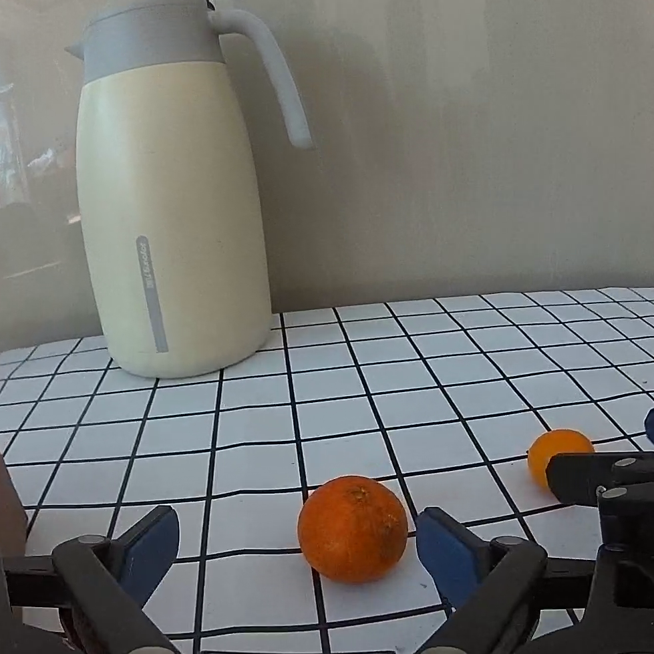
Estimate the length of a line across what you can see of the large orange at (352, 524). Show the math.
Real span: about 4.1 cm
Edge pixels: (352, 475), (352, 584)
Span in the image = 584 - 475 = 109 px
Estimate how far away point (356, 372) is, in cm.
32.9
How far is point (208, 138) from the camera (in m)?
0.282
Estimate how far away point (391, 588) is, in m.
0.180
